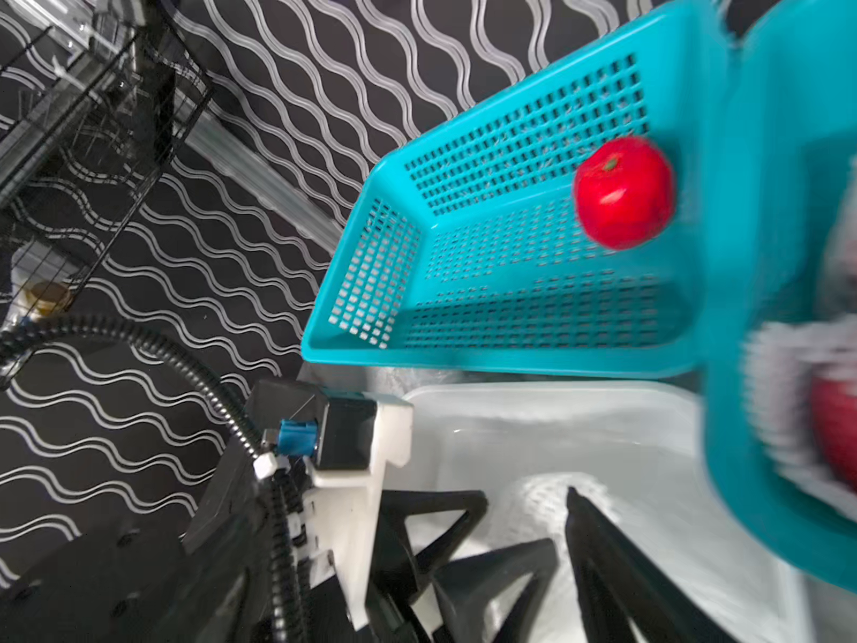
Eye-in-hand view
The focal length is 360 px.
1. the 3d offset from hand to the red apple at [625, 177] in hand frame
right 14.9 cm, up 5.4 cm and forward 21.6 cm
2. Left or right: which way must the jaws travel to line up with the basket at [468, 277]?
right
3. Checking: how far is the basket at [468, 277] from my camera right now?
approx. 41.5 cm
